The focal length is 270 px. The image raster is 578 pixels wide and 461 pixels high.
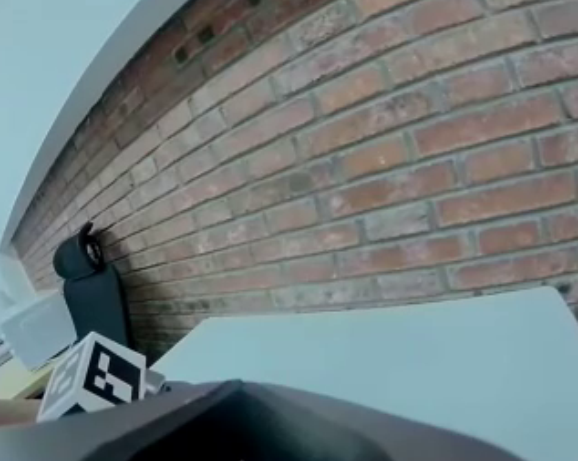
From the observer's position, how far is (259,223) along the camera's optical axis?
22.62 inches

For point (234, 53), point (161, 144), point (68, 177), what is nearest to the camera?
point (234, 53)

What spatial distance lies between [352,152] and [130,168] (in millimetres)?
594

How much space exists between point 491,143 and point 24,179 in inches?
52.17

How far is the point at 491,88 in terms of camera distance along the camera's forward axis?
340mm

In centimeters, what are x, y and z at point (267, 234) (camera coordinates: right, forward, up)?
(-4.6, 57.4, -0.7)

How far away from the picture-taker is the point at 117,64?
501 mm

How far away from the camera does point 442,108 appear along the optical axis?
0.378 meters

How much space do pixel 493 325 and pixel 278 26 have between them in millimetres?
589

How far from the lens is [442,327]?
40.4cm

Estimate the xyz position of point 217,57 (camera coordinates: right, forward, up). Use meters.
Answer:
(-0.131, 0.484, 0.342)

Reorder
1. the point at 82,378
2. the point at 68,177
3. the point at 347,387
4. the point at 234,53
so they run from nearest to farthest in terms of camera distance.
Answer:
1. the point at 82,378
2. the point at 347,387
3. the point at 234,53
4. the point at 68,177

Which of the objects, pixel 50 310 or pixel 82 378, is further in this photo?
pixel 50 310

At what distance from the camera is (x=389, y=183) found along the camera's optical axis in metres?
0.447

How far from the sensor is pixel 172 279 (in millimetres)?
763

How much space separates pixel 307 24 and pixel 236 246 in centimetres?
46.3

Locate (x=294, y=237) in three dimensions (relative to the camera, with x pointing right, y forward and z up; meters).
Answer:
(0.011, 0.552, -0.014)

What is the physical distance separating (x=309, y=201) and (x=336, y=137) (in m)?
0.125

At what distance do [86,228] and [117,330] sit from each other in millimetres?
351

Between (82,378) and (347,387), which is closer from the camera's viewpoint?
(82,378)

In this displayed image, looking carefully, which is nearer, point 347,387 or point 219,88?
point 347,387

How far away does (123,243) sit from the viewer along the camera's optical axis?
2.689 feet

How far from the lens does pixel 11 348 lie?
71.0 centimetres
